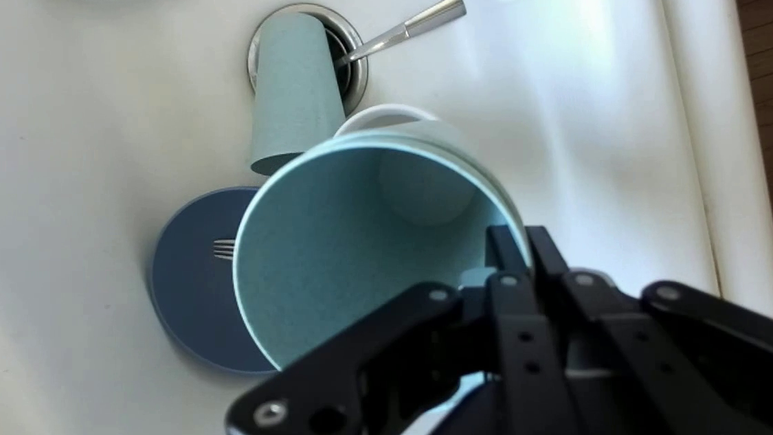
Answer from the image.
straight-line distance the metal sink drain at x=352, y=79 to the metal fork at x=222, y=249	8.3 inches
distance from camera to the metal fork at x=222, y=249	19.7 inches
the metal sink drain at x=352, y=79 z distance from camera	18.7 inches
